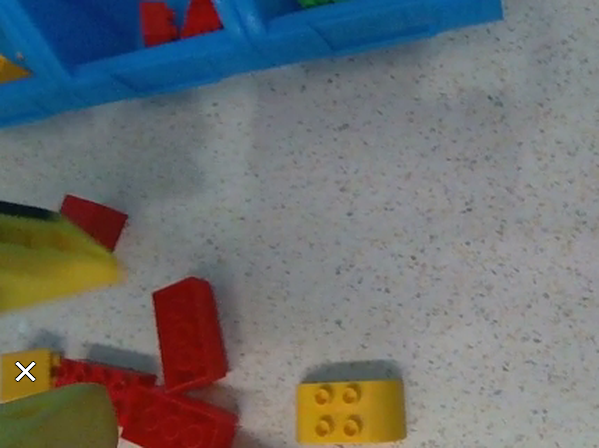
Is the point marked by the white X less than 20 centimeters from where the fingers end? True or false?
False.
